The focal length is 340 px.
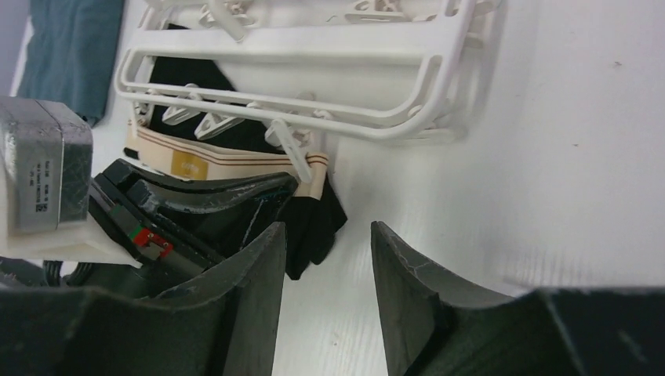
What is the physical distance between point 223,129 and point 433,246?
0.210 metres

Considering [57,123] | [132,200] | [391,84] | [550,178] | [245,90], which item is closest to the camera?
[57,123]

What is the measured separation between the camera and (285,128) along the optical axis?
244 mm

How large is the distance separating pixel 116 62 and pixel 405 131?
16.54 inches

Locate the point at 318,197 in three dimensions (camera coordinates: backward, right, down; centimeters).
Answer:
(-25.2, -0.9, 0.6)

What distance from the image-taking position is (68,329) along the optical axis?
0.032 m

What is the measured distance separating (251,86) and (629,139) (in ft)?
0.946

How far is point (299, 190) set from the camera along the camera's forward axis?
25.7 cm

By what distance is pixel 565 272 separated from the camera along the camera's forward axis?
0.195 meters

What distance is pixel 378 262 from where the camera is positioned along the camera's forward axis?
0.407 ft

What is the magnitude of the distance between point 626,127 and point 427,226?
126 millimetres

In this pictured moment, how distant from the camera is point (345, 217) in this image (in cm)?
25.9

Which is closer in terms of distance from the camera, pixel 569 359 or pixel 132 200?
pixel 569 359

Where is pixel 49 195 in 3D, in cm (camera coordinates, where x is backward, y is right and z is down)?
(-12.2, -10.2, 0.2)

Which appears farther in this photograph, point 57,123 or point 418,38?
point 418,38

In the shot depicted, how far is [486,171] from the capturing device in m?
0.222

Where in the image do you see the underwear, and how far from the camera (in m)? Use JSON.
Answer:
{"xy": [314, 223], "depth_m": 0.248}

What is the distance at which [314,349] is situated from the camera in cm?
25.9
